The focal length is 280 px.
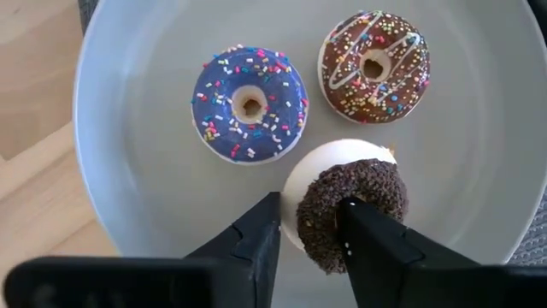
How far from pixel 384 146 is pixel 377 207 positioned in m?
0.048

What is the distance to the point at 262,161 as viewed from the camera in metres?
0.115

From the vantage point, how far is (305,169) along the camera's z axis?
102mm

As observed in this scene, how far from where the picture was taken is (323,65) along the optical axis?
0.121m

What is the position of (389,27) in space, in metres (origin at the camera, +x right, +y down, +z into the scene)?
(0.048, -0.054, 0.116)

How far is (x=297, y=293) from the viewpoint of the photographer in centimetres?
12.6

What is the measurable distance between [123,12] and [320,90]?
9.1 cm

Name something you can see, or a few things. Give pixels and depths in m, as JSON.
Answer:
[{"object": "grey plate", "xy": [146, 197], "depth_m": 0.124}, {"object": "purple donut", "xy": [249, 105], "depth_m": 0.121}, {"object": "tiny dark donut", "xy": [359, 192], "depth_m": 0.094}, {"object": "brown sprinkled donut", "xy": [375, 67], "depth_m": 0.122}]

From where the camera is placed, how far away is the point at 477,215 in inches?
5.09

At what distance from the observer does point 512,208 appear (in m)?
0.123

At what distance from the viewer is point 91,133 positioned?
11.5 centimetres

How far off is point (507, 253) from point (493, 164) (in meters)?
0.041

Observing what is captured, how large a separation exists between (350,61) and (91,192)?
121 millimetres

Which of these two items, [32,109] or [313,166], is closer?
[313,166]

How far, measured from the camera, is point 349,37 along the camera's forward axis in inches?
4.61

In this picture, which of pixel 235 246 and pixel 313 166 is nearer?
pixel 235 246

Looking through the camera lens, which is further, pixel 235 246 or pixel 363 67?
pixel 363 67

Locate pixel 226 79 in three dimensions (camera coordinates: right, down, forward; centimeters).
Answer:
(-2.0, -3.1, 11.3)
